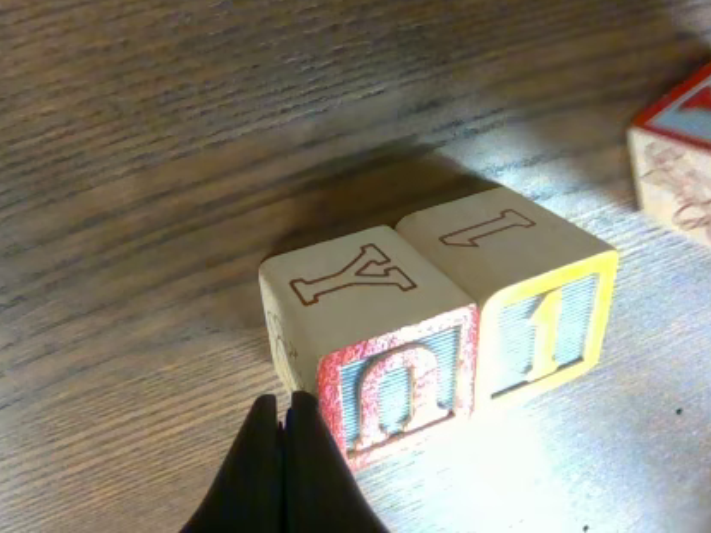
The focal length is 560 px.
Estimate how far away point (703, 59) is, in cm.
12.9
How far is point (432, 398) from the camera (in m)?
0.10
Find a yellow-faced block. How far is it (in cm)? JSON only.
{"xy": [530, 264], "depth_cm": 10.3}
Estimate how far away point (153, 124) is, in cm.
9.2
